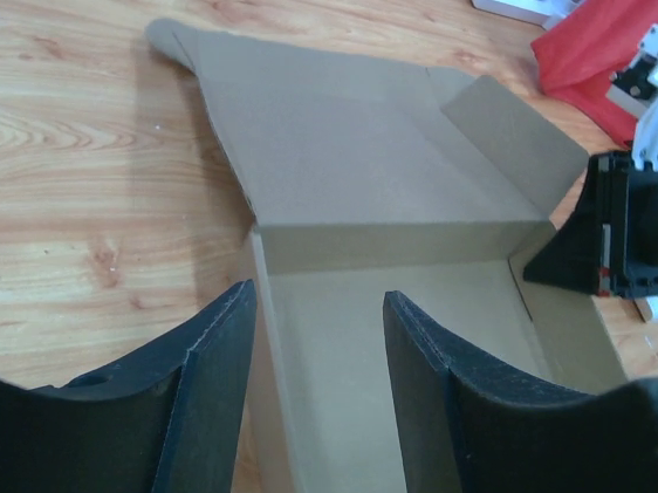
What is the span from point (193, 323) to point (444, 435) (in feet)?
0.20

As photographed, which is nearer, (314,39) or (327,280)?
(327,280)

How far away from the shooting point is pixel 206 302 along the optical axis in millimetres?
293

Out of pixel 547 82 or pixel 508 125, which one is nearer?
pixel 508 125

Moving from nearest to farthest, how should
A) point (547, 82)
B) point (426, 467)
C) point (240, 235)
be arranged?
point (426, 467) < point (240, 235) < point (547, 82)

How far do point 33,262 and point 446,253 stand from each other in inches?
11.47

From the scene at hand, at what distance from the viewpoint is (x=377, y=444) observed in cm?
29.3

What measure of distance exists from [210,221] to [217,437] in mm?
235

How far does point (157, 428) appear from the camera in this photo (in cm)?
6.4

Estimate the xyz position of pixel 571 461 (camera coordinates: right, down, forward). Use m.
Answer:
(0.023, 0.021, 0.044)

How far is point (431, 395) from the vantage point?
83 millimetres

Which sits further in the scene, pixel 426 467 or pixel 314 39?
pixel 314 39

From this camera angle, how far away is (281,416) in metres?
0.22

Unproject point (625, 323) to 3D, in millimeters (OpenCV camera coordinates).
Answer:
(295, 77, 458)

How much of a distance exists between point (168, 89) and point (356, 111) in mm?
158

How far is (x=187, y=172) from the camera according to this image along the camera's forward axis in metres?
0.33

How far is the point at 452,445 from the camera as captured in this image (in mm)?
71

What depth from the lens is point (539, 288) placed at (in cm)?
38.9

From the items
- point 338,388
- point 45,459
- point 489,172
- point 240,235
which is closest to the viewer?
point 45,459

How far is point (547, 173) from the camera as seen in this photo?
1.258 ft

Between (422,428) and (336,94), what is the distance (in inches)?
14.02

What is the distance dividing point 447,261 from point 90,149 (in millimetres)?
286

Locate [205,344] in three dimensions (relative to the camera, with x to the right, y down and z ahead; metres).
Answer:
(-0.025, 0.020, 0.093)
